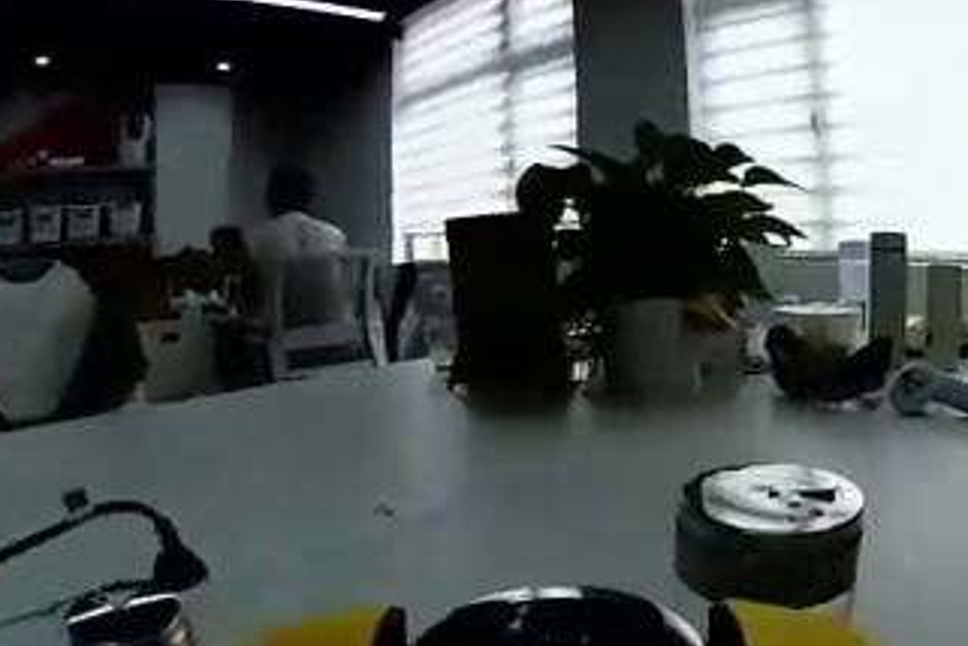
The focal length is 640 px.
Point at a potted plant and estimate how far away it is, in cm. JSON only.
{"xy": [673, 215], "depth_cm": 80.1}
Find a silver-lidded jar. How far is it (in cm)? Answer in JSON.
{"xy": [767, 532], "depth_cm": 14.6}
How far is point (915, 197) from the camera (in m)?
2.020
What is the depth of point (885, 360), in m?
0.700
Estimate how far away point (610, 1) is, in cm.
280.8
